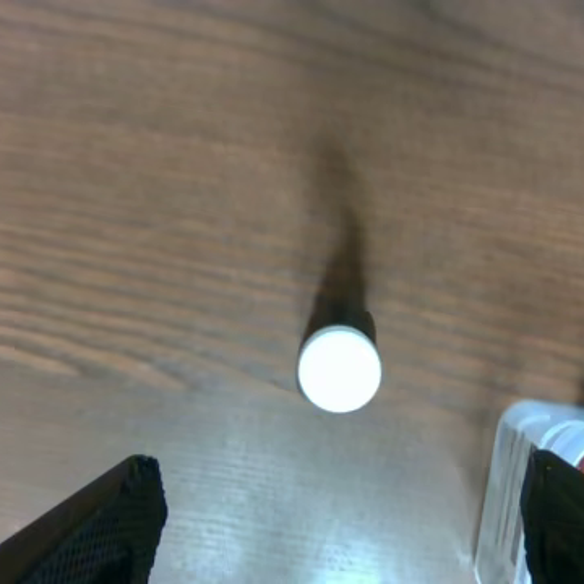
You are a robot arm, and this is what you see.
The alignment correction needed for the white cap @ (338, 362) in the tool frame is 0.3 centimetres right and 3.2 centimetres down.
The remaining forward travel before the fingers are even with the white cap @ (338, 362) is 8.6 centimetres.
